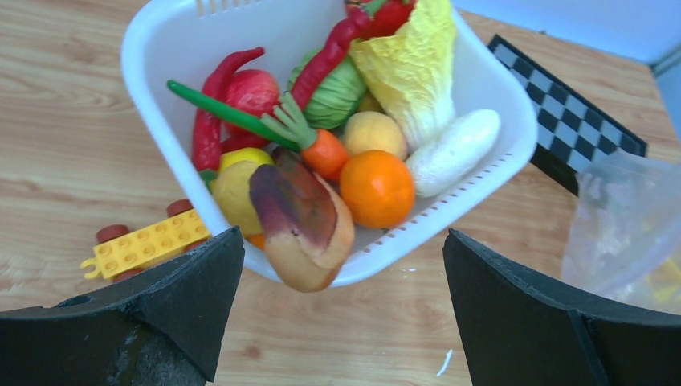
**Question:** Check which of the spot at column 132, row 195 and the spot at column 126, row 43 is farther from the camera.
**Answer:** The spot at column 132, row 195

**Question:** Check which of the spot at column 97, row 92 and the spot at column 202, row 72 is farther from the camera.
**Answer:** The spot at column 97, row 92

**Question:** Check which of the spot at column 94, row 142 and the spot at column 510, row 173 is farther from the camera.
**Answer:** The spot at column 94, row 142

